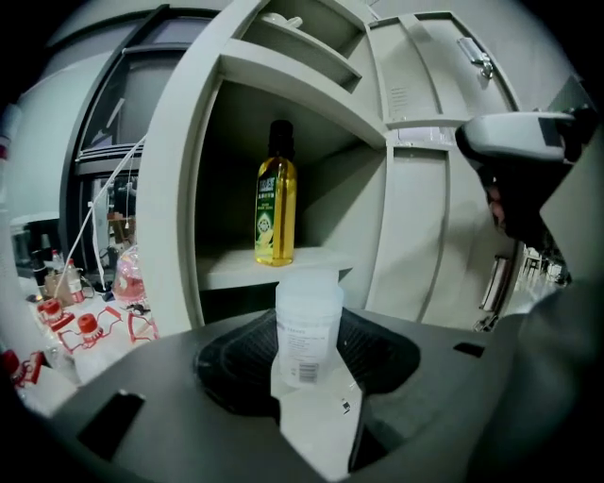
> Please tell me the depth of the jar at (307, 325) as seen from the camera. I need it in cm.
The z-distance from the camera to the jar at (307, 325) is 7.6 cm.
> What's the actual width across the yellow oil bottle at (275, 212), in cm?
Measured across, the yellow oil bottle at (275, 212) comes to 5.6 cm.
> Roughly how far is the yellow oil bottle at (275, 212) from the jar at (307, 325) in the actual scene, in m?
The Euclidean distance from the yellow oil bottle at (275, 212) to the jar at (307, 325) measures 0.138 m.
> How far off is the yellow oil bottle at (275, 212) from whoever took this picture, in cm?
The camera sees the yellow oil bottle at (275, 212) at a depth of 17.7 cm.
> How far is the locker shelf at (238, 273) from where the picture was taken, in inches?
The distance between the lens and the locker shelf at (238, 273) is 6.2 in.
